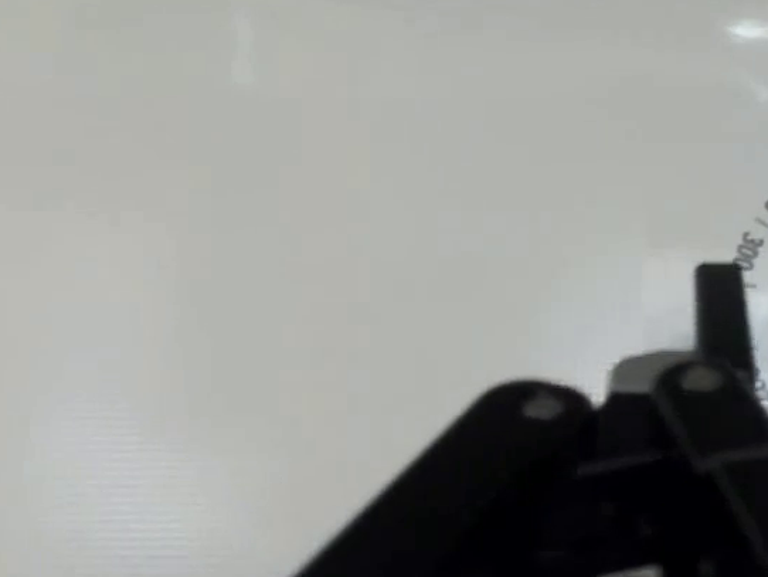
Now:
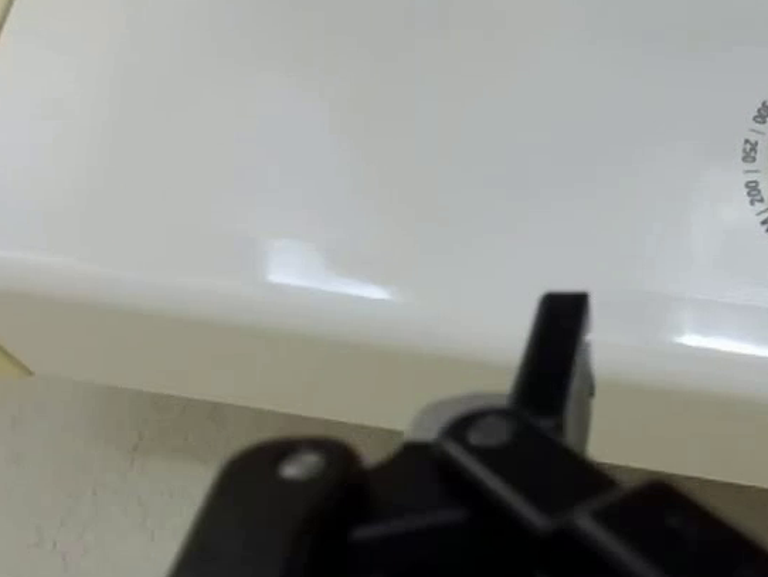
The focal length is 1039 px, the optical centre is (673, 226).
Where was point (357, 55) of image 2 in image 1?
[62, 230]
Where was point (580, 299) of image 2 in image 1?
moved
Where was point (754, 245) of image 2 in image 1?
out of view
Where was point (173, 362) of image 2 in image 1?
out of view
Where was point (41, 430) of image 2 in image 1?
out of view
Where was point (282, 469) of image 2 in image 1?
on the gripper
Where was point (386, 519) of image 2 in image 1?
on the gripper
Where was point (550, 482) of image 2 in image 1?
on the gripper
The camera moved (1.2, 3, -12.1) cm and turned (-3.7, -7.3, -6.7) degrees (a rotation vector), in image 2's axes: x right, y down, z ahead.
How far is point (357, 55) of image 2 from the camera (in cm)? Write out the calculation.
In image 1: (62, 230)
Lens distortion: small
Corrected for the turn = (62, 230) rotated by (3.7, 7.3, 6.7) degrees = (234, 105)
Shift in x = 234 − 357 = -123 px
Pixels from centre = 234 − 673 = -439 px
Depth = (focal length × move right − pixels from centre × move ahead) ÷ shift = (1039 × 1.2 − (-439) × (-12.1)) ÷ (-123) = (1246.8 − 5311.9) ÷ (-123) = -4065.1 ÷ (-123) = 33.0 cm
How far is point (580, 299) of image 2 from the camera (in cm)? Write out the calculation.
In image 1: it moved, so can't triangulate
Estimated depth ≈ 15.0 cm
